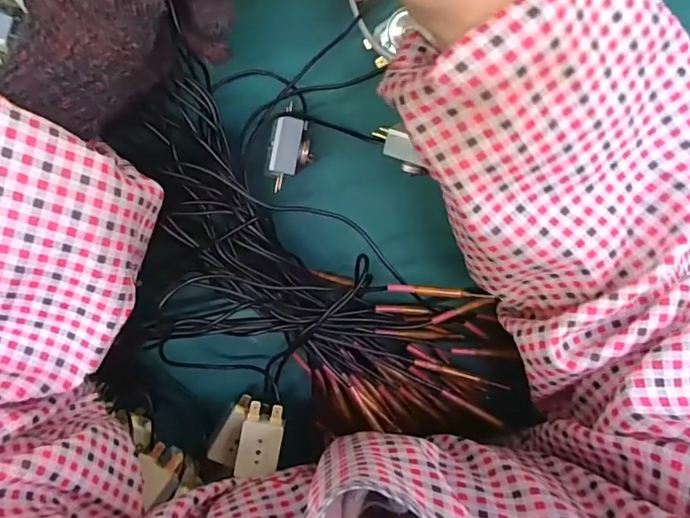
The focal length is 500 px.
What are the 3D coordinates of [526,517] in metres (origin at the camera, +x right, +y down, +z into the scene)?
(0.077, 0.110, 0.225)

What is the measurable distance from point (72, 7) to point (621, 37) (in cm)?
23.9

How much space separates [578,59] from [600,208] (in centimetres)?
8.0

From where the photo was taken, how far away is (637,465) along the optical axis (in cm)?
24.6

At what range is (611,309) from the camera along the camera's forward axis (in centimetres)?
26.1

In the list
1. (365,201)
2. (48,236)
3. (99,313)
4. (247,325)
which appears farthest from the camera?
(365,201)

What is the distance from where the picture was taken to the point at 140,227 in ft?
0.843

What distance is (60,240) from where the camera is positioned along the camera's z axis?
22.2 cm

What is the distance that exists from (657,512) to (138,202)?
0.269 metres

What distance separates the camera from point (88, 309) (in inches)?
9.63

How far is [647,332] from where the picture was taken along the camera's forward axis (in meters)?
0.263

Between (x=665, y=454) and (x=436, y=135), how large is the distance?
170 mm

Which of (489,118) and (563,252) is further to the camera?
(563,252)

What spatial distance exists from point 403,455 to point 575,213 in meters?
0.148

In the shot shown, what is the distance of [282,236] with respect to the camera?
347 mm

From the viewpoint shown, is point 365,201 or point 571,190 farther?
point 365,201

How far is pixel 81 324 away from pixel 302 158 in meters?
0.167

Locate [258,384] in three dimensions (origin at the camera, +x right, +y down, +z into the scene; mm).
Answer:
(-65, 92, 368)

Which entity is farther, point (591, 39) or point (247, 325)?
point (247, 325)

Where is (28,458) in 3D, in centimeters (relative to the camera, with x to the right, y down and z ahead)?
(-14.8, 9.3, 22.4)

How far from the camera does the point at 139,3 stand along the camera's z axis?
205 millimetres

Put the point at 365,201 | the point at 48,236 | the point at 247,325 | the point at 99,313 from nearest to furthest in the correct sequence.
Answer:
the point at 48,236
the point at 99,313
the point at 247,325
the point at 365,201

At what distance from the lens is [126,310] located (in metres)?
0.256
